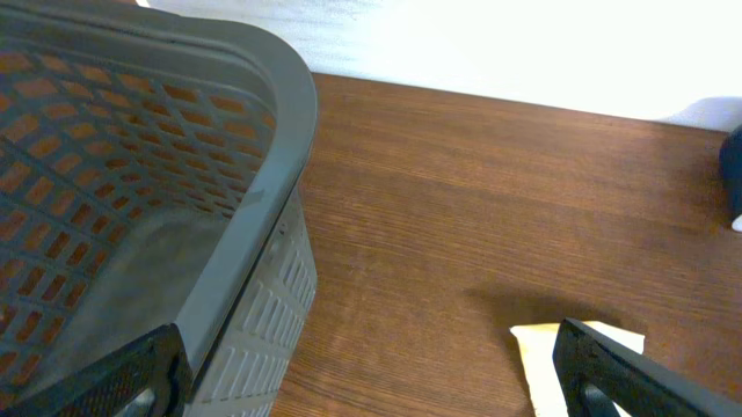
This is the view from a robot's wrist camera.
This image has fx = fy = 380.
horizontal and vertical gripper correction for the grey basket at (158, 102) ... left 154 mm, up 23 mm
the grey basket ahead of fingertips along the approach axis ... 205 mm
